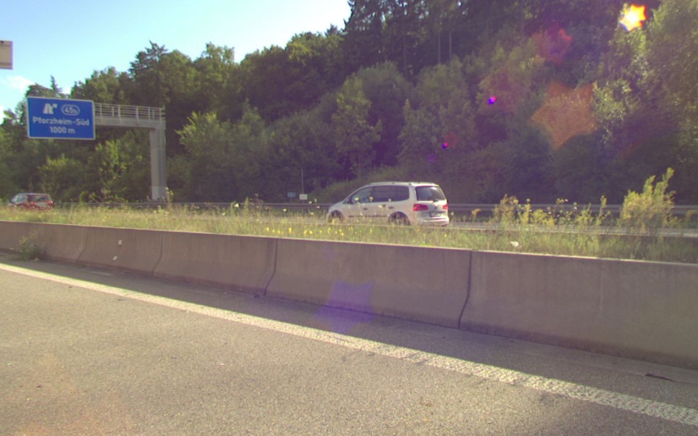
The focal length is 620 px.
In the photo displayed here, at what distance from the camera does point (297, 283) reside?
8742mm

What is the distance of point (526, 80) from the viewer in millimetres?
33419

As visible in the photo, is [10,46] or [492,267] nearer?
[492,267]

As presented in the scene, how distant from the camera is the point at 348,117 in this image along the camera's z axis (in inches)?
1914

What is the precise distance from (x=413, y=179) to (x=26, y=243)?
87.9ft

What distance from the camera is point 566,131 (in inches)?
1041

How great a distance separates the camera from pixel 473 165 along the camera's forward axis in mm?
34593

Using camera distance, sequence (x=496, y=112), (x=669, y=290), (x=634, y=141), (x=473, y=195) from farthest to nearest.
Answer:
(x=496, y=112)
(x=634, y=141)
(x=473, y=195)
(x=669, y=290)

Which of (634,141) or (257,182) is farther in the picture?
(257,182)

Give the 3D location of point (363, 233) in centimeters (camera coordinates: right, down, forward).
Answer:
(24, 23, 955)

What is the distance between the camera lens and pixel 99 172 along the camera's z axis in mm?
66972

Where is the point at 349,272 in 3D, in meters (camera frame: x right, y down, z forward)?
(0.02, 0.69, 8.08)

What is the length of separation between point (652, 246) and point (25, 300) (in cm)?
854

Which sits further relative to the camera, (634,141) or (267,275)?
(634,141)

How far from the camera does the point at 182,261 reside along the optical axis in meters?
11.1

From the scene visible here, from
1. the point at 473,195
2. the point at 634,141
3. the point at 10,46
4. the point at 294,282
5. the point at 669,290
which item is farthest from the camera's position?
the point at 634,141

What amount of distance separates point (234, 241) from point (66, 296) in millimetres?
2599

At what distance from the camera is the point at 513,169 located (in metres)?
30.5

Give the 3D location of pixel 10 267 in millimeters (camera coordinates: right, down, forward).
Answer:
(-7437, 1050, 14134)

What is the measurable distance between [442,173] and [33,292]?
28.4 metres

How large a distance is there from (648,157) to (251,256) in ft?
72.7

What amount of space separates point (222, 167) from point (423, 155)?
1639cm

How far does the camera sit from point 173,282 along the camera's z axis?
36.2 ft
